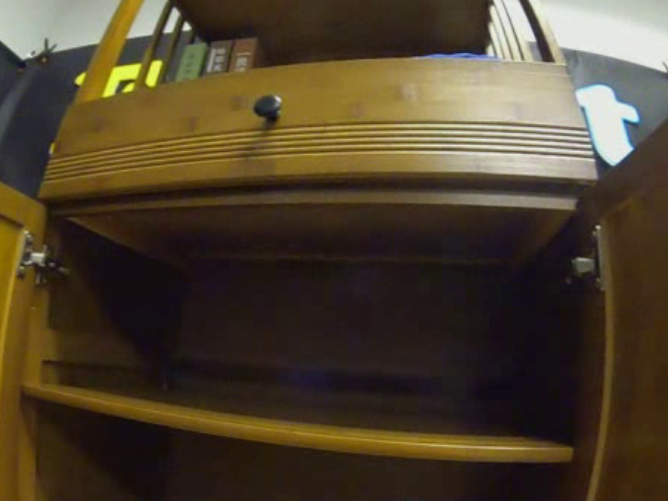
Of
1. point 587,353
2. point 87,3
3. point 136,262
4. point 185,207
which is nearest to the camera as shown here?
point 587,353

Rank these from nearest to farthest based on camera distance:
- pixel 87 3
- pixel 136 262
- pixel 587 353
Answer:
pixel 587 353 < pixel 136 262 < pixel 87 3

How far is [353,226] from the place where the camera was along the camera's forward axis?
504 millimetres

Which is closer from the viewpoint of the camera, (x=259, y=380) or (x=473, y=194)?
(x=473, y=194)

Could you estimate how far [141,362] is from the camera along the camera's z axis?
673 millimetres

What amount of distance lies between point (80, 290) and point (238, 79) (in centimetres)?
35.0

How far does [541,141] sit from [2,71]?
1.41 meters

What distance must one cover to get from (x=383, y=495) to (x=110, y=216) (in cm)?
61.6

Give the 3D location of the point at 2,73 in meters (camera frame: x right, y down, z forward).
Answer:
(-0.939, -0.637, 1.060)

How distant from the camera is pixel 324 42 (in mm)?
901

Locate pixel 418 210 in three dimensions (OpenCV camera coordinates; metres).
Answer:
(0.076, -0.041, 0.416)

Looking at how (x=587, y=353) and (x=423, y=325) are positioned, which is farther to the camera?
(x=423, y=325)

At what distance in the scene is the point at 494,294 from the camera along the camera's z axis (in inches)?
29.12

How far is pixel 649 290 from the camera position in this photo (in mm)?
255

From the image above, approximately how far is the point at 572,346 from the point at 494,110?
0.808ft

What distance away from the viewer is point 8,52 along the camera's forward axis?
1.08m

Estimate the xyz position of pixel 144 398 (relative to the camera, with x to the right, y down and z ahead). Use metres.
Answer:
(-0.220, 0.193, 0.495)

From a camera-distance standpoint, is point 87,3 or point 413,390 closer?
point 413,390

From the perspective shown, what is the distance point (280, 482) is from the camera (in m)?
0.68

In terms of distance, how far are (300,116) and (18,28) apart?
1899 mm

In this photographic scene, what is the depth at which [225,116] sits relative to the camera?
1.481 feet

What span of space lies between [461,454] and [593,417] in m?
0.11

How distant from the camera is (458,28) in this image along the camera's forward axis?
814mm
